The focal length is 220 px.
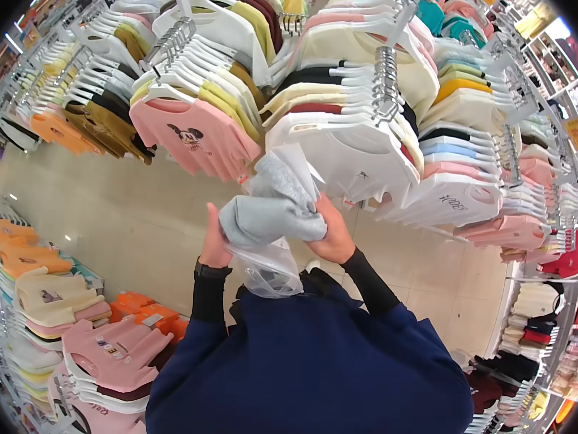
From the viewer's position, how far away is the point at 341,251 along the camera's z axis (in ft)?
1.163

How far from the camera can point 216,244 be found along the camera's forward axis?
1.155ft

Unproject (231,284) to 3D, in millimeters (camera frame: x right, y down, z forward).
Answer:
(-199, 233, 729)

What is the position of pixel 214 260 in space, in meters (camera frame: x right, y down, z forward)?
(-0.131, 0.075, 0.369)

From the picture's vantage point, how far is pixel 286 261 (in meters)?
0.456

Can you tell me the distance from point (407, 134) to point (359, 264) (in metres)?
0.377

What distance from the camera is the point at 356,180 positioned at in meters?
0.733

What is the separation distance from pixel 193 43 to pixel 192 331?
77.3 cm

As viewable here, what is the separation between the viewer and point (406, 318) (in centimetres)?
37.1

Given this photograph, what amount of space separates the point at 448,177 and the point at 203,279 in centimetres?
67.8

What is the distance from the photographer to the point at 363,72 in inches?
18.51

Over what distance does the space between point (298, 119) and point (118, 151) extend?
1131 millimetres

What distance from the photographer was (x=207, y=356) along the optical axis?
0.955 feet

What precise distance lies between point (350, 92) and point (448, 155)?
365mm

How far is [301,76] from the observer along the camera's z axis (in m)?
0.531

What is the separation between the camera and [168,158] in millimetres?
1574

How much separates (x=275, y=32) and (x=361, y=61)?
0.308 meters

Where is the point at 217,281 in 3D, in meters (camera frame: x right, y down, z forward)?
(-0.134, 0.120, 0.387)

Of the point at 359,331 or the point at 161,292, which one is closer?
the point at 359,331

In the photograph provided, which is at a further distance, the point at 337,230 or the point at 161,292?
the point at 161,292
